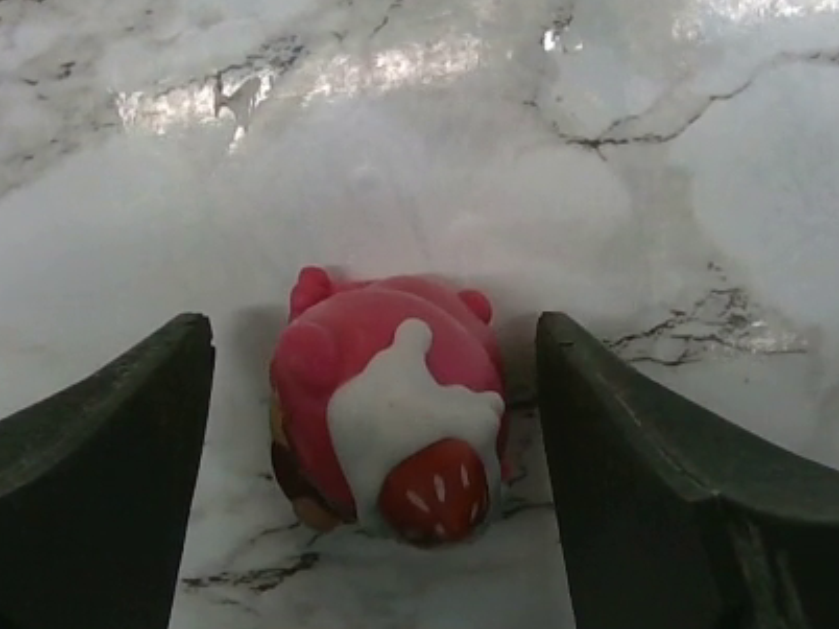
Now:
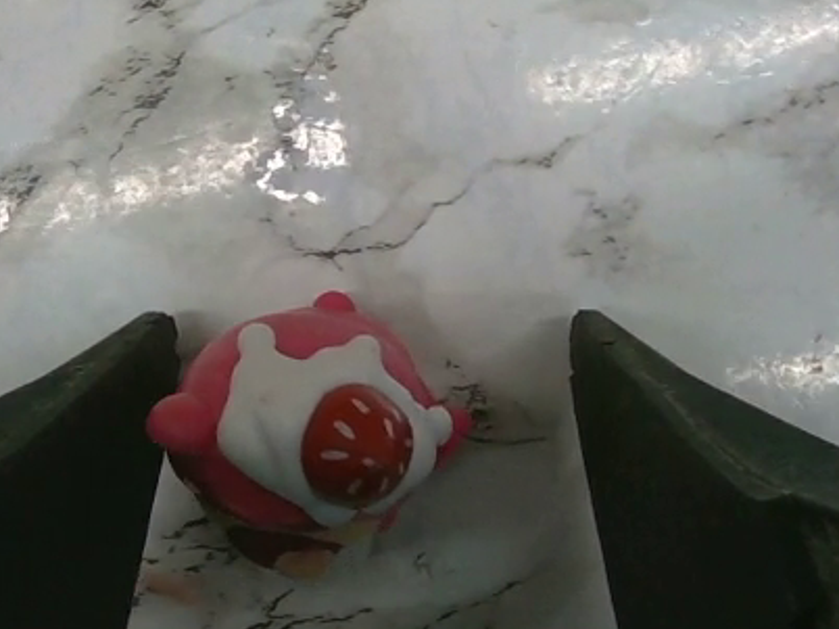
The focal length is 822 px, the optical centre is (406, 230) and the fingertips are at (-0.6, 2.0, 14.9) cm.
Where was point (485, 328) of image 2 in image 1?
[754, 232]
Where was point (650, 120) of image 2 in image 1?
out of view
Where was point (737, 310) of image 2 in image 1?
out of view
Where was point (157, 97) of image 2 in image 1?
out of view
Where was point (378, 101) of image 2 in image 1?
out of view
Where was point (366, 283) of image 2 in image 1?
[630, 174]
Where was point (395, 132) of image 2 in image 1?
[675, 18]
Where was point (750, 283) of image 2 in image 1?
out of view
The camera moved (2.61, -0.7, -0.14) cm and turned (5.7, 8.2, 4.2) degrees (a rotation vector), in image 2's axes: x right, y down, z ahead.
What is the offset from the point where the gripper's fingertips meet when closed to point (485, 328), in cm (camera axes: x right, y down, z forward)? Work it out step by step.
Same point in image 1: (754, 232)
Lens distortion: small
Corrected for the turn = (754, 232) rotated by (-5.7, -8.2, -4.2) degrees = (626, 292)
Disparity in x = 626 − 485 = 141 px
Pixels from centre = 626 − 406 = 220 px
Depth = (focal length × move right − pixels from centre × move ahead) / disparity = (822 × 2.61 − 220 × (-0.14)) / 141 = (2145.42 − (-30.8)) / 141 = 2176.22 / 141 = 15.4 cm
Right of the camera = (x − centre x) × depth / focal length = (485 − 406) × 15.4 / 822 = 1.5 cm
Down from the camera = (y − centre y) × depth / focal length = (328 − 230) × 15.4 / 822 = 1.8 cm
Offset = (right, down, depth) − fingertips = (1.5, 1.8, 15.4) − (-0.6, 2.0, 14.9) = (2.1, -0.2, 0.5) cm
If I closed now, would that point be between the fingertips? maybe
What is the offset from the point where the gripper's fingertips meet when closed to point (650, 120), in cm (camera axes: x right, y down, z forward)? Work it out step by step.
Same point in image 1: out of view, so can't triangulate
Estimated depth ≈ 15.3 cm
Right of the camera = (x − centre x) × depth / focal length = (650 − 406) × 15.3 / 822 = 4.5 cm
Down from the camera = (y − centre y) × depth / focal length = (120 − 230) × 15.3 / 822 = -2.0 cm
Offset = (right, down, depth) − fingertips = (4.5, -2.0, 15.3) − (-0.6, 2.0, 14.9) = (5.1, -4.0, 0.4) cm
If I closed now, would that point be between the fingertips? no
